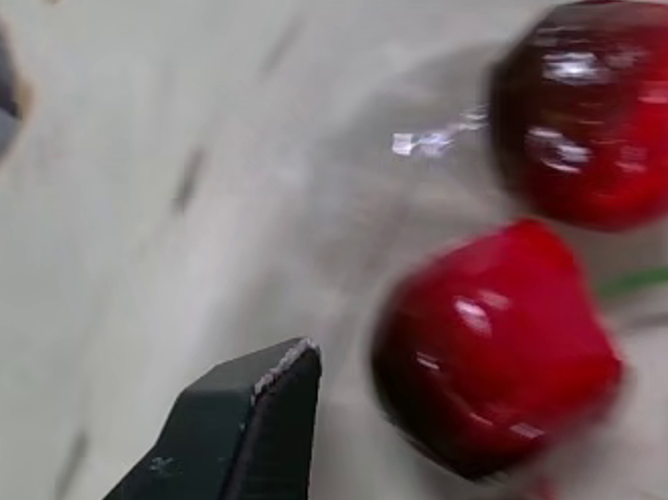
Tell me the distance from the viewpoint to the cherries near (x=492, y=345). A rough figure will do.
Around 0.09 m.
Guess how far pixel (x=456, y=173) is from the lens. A rough figure will do.
Around 0.12 m.
I'm wondering how far pixel (x=456, y=173) is from the cherries near (x=492, y=345). A rough figure will do.
Around 0.04 m.
